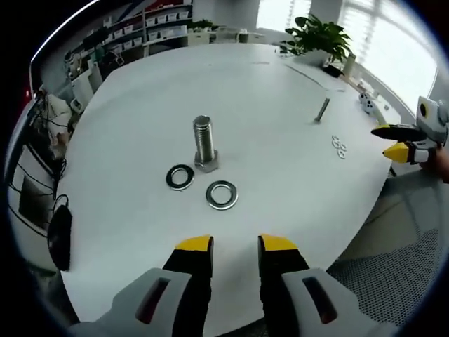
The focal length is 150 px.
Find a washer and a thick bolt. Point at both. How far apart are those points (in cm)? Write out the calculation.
Washer: pixel (222, 206), depth ~ 16.5 cm
Thick bolt: pixel (206, 156), depth ~ 17.3 cm
Difference across the image ~ 6.1 cm
Depth difference = 17.3 - 16.5 = 0.8 cm
Straight-line distance = sqrt(difference across the image**2 + depth difference**2) = sqrt(6.1**2 + 0.8**2) = 6.2 cm
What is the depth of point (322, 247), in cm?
13.9
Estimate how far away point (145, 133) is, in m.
0.229
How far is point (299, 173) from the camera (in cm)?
19.6
